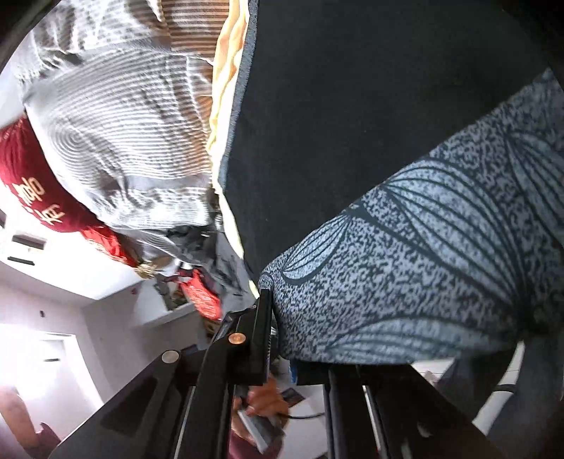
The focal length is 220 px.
[request] Please report the distance between the lens and the spot at (309, 368). Use a full sentence.
[reply] The photo places the spot at (309, 368) at a depth of 0.070 m.
[request] What distance is the spot at (318, 356) from the camera at? Use a full sentence.
[reply] The spot at (318, 356) sits 0.073 m from the camera.
[request] The spot at (184, 164) — depth? Use a full sentence.
[reply] The distance between the camera and the spot at (184, 164) comes out to 0.489 m.
[request] What's the z-distance of the spot at (196, 107) from the camera? Use a full sentence.
[reply] From the viewpoint of this photo, the spot at (196, 107) is 0.358 m away.
[request] closer to camera: the spot at (104, 206) or the spot at (196, 365)? Use a full sentence.
[reply] In the depth comparison of the spot at (104, 206) and the spot at (196, 365), the closer one is the spot at (196, 365).
[request] I'd like the distance from the camera to the spot at (182, 171). Use a full sentence.
[reply] The distance between the lens and the spot at (182, 171) is 0.506 m.
[request] Based on this photo, what's the distance between the spot at (182, 171) and the spot at (196, 365)? Use a full sentence.
[reply] Taking depth into account, the spot at (182, 171) and the spot at (196, 365) are 0.541 m apart.
